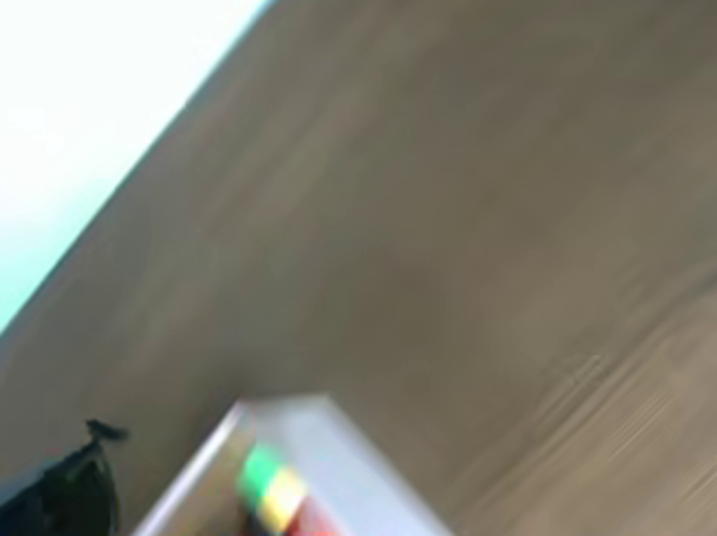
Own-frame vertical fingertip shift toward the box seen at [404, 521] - down
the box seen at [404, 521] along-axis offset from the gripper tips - 26 cm
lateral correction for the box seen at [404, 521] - left
